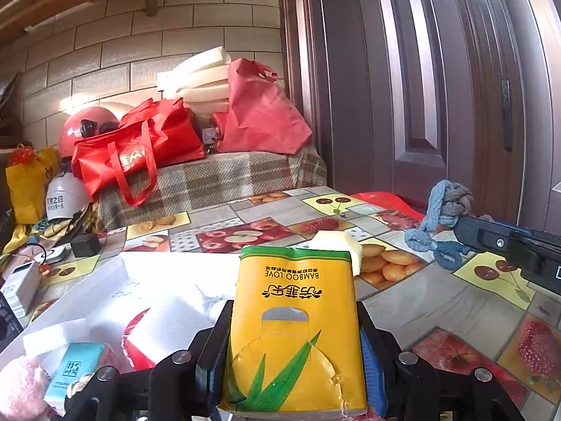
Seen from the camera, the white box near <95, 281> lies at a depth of 29.3 cm.
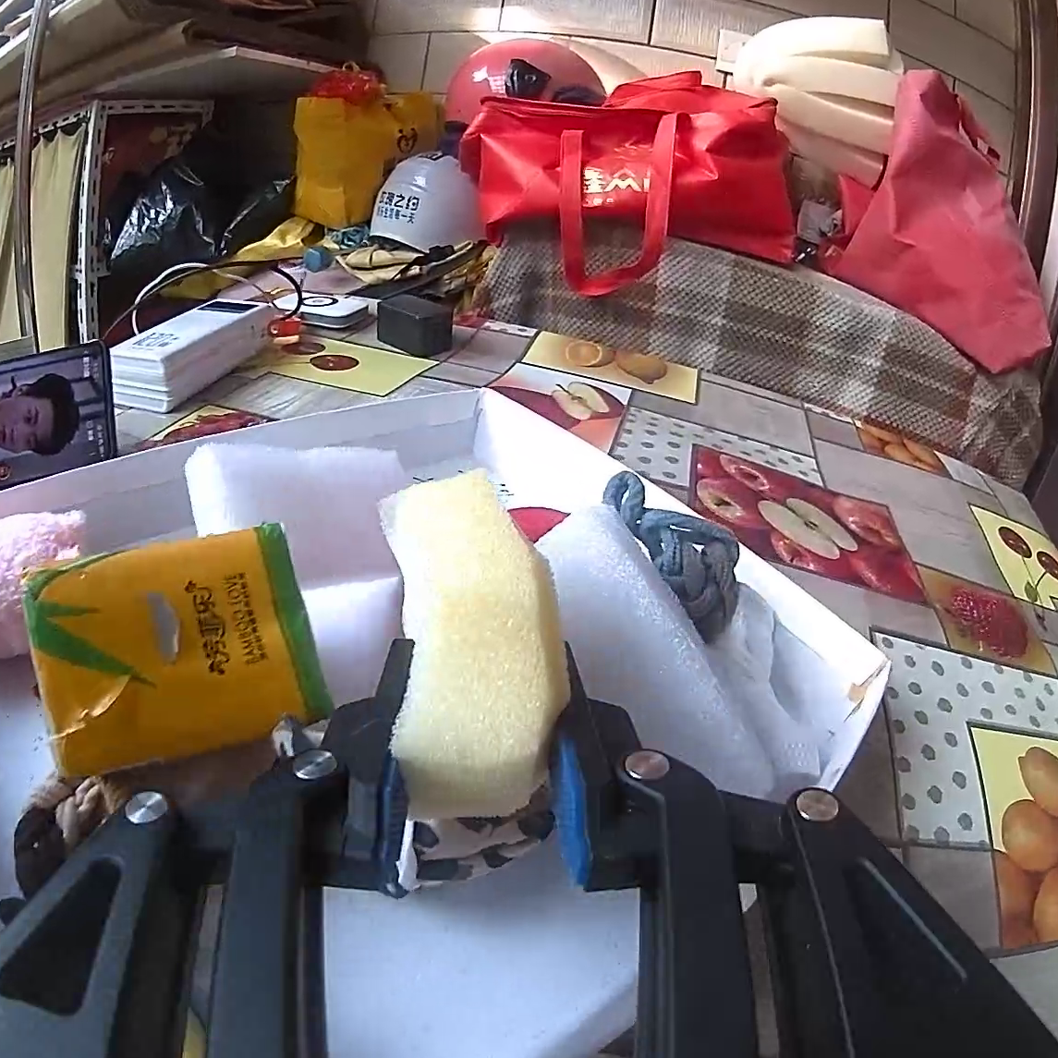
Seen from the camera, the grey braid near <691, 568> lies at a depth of 17.2 cm.
